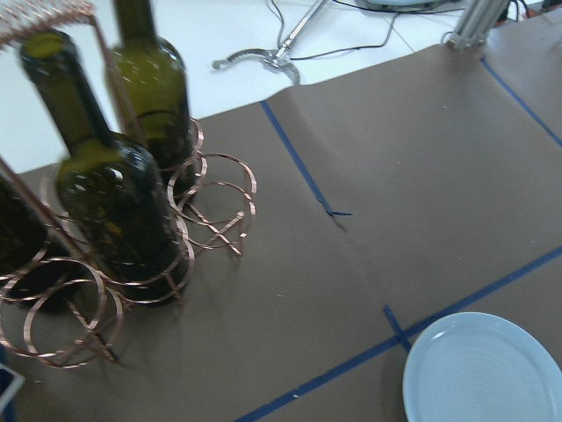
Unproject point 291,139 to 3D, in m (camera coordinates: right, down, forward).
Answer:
(0.014, -0.108, 0.597)

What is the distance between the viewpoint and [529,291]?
1.676ft

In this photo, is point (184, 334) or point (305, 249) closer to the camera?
point (184, 334)

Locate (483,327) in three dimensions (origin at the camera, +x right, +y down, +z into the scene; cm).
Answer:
(23.6, 13.3, 47.6)

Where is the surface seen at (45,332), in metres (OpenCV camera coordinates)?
(-0.256, 0.129, 0.442)

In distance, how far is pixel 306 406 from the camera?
42.7 cm

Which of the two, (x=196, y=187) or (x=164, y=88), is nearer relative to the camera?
(x=164, y=88)

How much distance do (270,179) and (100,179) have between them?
29.0cm

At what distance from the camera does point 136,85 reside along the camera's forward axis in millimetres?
370

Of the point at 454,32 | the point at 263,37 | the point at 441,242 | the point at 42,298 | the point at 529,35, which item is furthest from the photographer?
the point at 263,37

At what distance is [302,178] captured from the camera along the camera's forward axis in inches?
22.23

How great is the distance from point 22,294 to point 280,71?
67.5 cm

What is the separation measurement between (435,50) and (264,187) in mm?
420

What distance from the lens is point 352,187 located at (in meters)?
0.564

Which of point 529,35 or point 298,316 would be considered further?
point 529,35

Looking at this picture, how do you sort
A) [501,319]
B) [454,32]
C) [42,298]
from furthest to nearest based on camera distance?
[454,32]
[501,319]
[42,298]

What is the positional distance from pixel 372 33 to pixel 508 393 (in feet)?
2.698

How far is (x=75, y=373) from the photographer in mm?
425

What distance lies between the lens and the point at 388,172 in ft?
1.908

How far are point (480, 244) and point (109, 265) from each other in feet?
1.476

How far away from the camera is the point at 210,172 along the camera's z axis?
558 mm

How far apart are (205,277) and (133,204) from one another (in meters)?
0.191

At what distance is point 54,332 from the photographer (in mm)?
443
